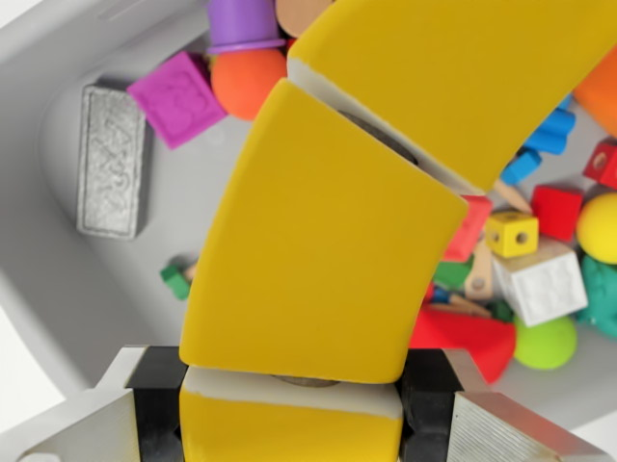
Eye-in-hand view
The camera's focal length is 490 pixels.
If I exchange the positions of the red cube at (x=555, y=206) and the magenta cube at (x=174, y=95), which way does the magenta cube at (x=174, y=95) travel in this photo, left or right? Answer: Right.
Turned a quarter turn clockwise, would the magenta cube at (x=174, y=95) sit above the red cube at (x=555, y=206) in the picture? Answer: Yes.
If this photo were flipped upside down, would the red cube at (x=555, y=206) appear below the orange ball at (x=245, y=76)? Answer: No.
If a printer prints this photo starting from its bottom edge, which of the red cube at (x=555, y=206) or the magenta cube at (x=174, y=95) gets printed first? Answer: The red cube.
